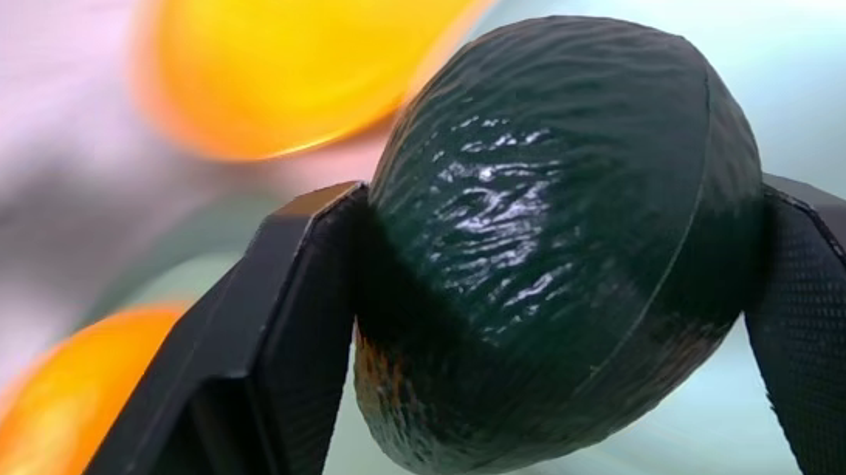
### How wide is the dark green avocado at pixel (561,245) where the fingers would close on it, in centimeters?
5.5

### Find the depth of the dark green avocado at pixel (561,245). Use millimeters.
71

